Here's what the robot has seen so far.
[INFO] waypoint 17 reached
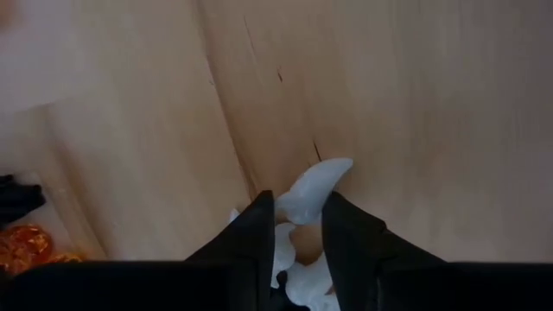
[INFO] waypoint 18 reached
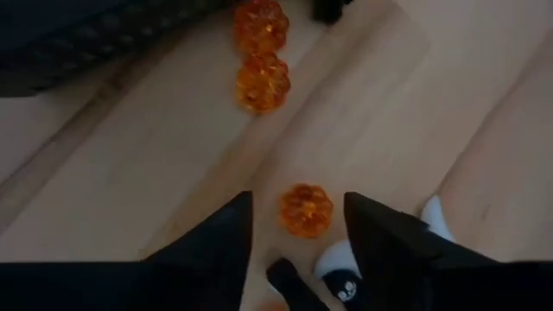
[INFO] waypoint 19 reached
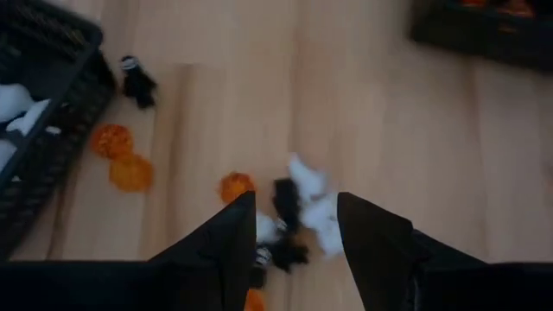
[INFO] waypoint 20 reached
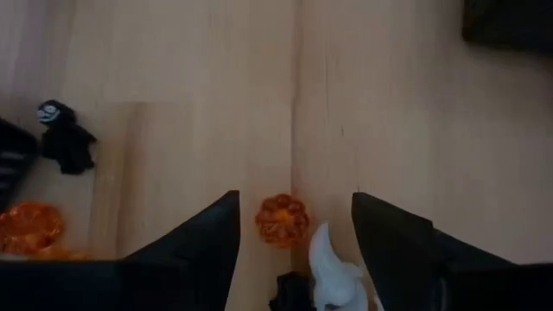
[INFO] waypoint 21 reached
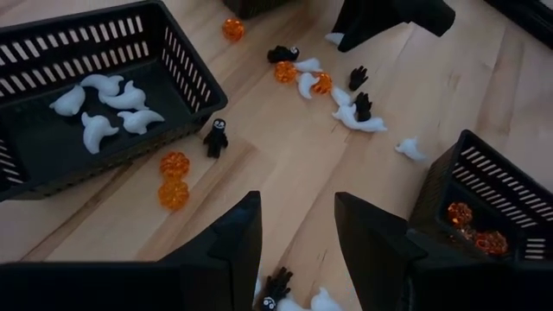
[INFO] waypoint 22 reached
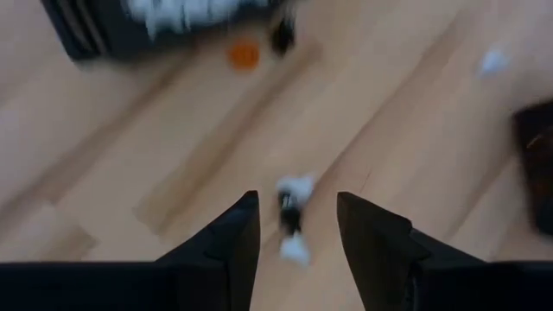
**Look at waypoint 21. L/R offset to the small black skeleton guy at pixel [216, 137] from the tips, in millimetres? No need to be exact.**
Left by 64 mm

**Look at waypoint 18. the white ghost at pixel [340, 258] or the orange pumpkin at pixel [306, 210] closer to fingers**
The orange pumpkin

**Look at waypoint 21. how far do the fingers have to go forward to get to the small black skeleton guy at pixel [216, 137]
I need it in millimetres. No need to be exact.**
137 mm

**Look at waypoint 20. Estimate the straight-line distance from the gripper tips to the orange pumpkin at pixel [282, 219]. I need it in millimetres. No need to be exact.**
18 mm

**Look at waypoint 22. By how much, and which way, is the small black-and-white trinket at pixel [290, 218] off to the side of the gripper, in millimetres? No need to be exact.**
Left by 1 mm

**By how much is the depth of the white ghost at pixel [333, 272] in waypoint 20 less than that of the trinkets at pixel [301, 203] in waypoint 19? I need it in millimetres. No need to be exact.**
59 mm

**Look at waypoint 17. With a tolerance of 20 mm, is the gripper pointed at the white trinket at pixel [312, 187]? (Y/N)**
Y

